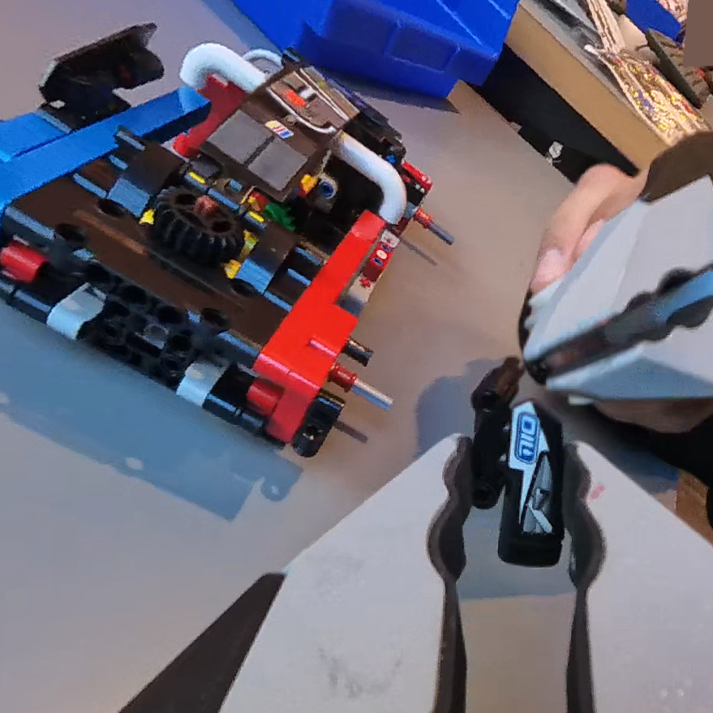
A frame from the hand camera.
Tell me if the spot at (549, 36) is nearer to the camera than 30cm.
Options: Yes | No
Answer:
No
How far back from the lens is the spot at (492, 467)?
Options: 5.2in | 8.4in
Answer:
5.2in
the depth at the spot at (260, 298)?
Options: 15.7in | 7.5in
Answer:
7.5in
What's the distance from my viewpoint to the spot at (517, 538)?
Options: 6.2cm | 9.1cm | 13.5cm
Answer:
13.5cm
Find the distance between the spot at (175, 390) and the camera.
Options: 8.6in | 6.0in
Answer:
8.6in
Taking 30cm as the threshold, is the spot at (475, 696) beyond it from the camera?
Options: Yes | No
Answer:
No
